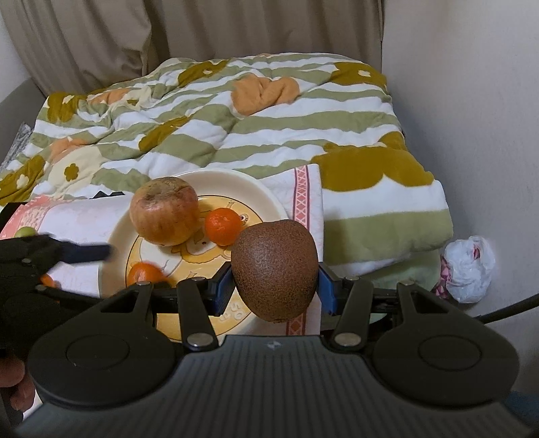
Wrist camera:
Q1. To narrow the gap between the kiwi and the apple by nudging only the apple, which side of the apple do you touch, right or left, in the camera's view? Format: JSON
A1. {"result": "left"}

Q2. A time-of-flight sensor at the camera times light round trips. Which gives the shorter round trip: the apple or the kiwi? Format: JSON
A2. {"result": "the kiwi"}

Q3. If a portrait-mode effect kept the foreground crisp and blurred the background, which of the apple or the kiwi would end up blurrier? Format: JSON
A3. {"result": "the apple"}

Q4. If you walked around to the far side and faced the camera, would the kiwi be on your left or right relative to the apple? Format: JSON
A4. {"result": "left"}

